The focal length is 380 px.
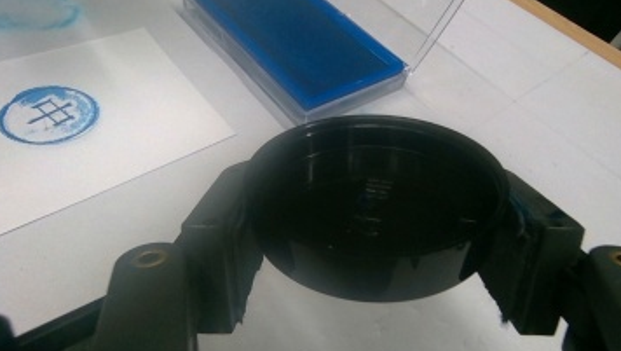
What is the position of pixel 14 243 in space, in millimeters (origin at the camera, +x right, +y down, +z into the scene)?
(-112, 26, 150)

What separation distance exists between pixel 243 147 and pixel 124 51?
10.0 cm

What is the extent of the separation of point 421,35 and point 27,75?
26.4cm

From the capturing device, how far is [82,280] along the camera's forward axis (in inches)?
5.71

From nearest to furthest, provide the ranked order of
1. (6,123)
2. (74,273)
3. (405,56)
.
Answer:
1. (74,273)
2. (6,123)
3. (405,56)

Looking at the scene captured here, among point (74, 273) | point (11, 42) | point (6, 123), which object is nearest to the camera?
point (74, 273)

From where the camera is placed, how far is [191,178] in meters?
0.18

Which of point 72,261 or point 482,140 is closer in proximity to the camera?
point 72,261

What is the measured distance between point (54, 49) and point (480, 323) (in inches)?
10.33

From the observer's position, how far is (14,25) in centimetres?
22.8

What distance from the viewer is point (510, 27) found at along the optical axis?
1.120 ft

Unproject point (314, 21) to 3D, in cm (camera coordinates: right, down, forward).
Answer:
(0.3, -10.4, 25.7)

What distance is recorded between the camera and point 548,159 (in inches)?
9.16

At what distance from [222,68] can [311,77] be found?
0.06 metres

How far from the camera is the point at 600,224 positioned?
0.673 ft

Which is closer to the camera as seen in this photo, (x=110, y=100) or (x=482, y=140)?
(x=110, y=100)

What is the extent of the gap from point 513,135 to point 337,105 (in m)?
0.12

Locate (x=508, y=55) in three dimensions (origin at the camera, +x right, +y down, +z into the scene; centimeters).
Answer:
(16.6, -10.1, 30.7)

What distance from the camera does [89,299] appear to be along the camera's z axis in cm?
14.1

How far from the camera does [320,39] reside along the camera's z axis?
24.6 cm

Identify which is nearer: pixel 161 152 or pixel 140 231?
pixel 140 231

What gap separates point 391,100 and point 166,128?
5.35 inches

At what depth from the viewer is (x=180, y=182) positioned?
7.04 inches
